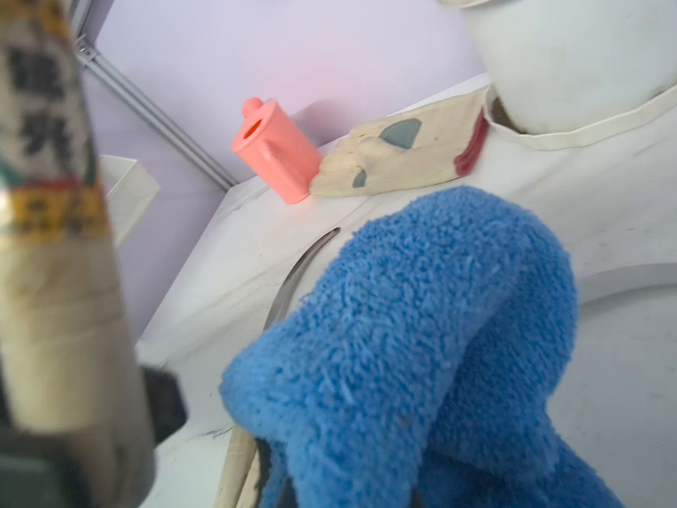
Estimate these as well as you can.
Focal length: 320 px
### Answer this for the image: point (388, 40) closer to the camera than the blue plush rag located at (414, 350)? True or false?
false

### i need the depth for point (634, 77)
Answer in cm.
20.8 centimeters

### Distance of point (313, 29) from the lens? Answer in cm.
45.2 centimeters

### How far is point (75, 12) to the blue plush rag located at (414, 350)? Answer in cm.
77.1 centimeters

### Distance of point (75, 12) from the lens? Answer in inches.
21.2 inches

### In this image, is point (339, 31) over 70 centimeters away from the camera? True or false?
false

